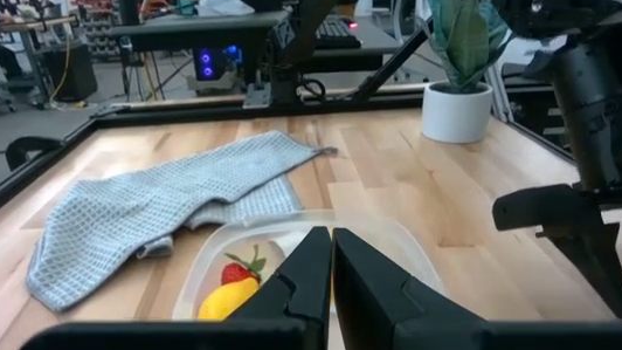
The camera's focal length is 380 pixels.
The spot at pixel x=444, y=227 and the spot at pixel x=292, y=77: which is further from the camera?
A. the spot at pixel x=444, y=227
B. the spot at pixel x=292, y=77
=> B
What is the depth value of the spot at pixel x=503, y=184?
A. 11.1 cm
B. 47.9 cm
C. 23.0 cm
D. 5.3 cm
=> B
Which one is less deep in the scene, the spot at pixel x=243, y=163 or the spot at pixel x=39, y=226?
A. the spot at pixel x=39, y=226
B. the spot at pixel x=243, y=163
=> A
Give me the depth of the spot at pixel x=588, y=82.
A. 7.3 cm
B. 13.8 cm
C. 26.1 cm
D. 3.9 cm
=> C
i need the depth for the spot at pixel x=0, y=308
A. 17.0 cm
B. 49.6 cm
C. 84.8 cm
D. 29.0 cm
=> D
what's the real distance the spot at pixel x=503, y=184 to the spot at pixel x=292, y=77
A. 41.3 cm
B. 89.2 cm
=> A
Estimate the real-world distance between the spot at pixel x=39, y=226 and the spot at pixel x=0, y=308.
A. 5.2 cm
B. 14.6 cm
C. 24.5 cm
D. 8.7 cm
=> B
